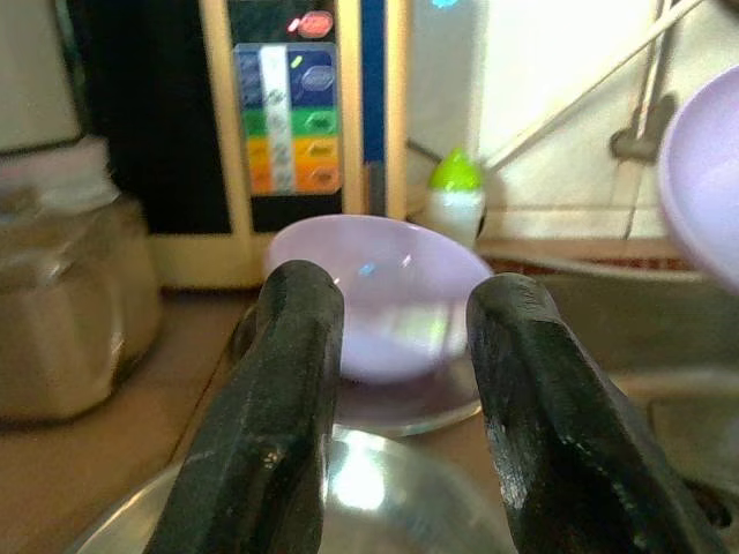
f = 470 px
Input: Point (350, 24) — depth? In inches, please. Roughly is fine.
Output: about 12in
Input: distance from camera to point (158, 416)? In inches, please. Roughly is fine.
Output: about 11in
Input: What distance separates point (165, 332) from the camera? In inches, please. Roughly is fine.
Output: about 14in
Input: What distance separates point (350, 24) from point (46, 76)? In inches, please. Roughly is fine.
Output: about 7in
